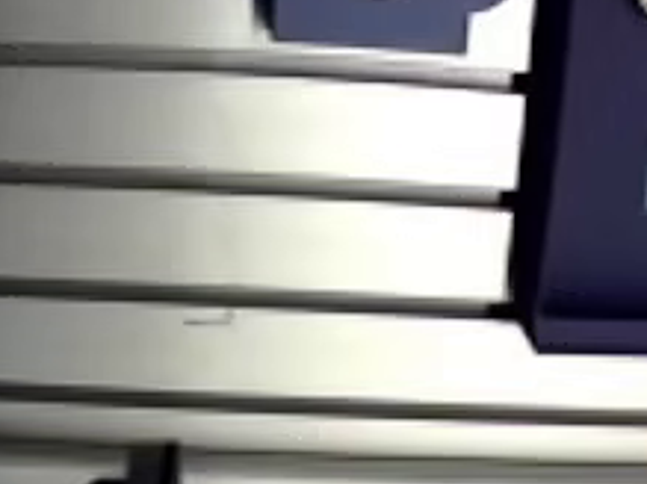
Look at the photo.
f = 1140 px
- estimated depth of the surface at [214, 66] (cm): 45.2
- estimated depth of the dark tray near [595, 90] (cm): 45.3
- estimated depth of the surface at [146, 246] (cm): 46.8
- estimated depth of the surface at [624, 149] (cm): 46.2
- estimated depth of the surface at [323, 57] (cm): 45.1
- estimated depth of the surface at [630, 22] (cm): 44.5
